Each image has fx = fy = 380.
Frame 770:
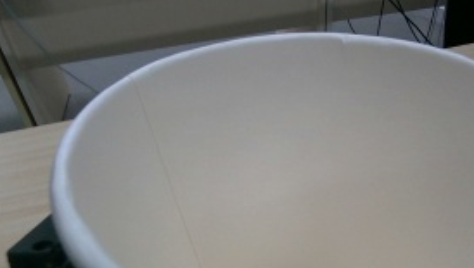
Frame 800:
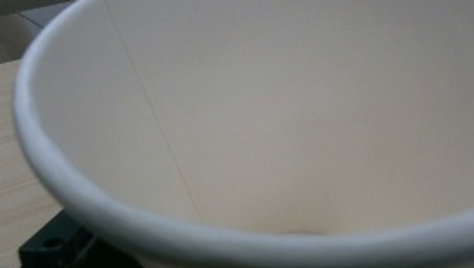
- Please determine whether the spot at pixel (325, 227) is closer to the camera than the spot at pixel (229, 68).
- No.
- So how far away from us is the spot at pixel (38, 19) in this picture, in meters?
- The range from the camera to the spot at pixel (38, 19) is 1.41 meters.
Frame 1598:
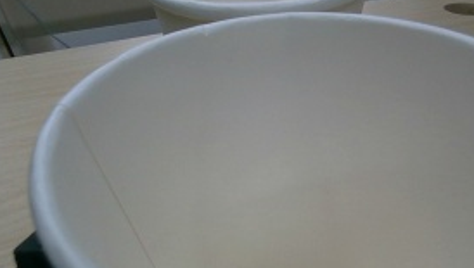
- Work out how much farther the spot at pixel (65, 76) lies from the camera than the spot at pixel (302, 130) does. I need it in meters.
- The depth offset of the spot at pixel (65, 76) relative to the spot at pixel (302, 130) is 0.24 meters.
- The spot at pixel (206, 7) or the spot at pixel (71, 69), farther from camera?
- Of the spot at pixel (206, 7) and the spot at pixel (71, 69), the camera is farther from the spot at pixel (71, 69).
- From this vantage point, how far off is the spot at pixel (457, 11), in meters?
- From where the picture was taken, the spot at pixel (457, 11) is about 0.43 meters away.
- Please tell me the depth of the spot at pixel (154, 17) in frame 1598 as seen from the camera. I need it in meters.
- As far as I can tell, the spot at pixel (154, 17) in frame 1598 is 1.56 meters from the camera.
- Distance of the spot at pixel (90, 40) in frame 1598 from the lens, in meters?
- Measured from the camera, the spot at pixel (90, 40) in frame 1598 is 1.54 meters away.
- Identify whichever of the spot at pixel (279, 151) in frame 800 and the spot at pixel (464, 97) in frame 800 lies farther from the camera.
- Of the two, the spot at pixel (279, 151) in frame 800 and the spot at pixel (464, 97) in frame 800, the farther is the spot at pixel (279, 151) in frame 800.
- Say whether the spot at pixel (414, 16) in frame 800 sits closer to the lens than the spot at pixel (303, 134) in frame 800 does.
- Yes.
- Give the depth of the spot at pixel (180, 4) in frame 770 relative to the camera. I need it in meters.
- The distance from the camera to the spot at pixel (180, 4) in frame 770 is 1.43 meters.
